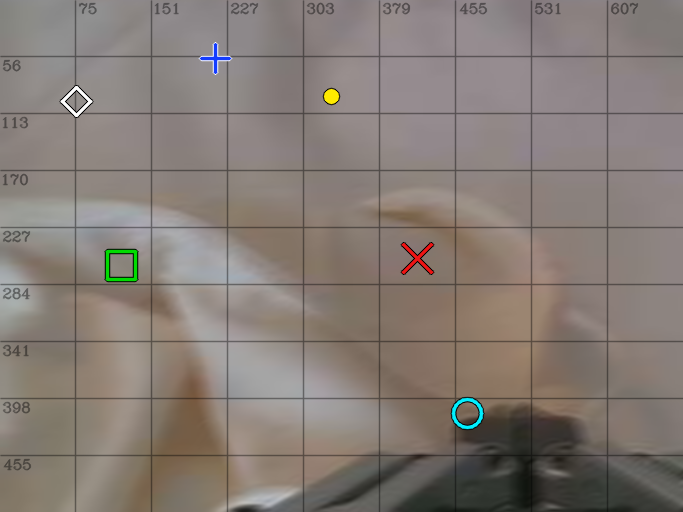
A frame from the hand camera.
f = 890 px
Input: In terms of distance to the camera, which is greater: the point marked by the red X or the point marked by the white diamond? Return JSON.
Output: {"result": "point marked by the white diamond"}
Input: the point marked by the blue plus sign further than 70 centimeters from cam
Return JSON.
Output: {"result": false}
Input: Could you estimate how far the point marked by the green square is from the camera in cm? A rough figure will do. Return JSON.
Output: {"result_cm": 25}
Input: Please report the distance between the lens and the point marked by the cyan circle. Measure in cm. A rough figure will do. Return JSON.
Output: {"result_cm": 22}
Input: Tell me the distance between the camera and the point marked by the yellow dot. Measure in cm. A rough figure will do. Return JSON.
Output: {"result_cm": 39}
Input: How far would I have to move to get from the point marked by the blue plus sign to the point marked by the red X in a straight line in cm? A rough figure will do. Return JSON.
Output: {"result_cm": 18}
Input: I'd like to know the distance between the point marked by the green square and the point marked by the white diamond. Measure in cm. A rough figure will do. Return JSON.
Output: {"result_cm": 15}
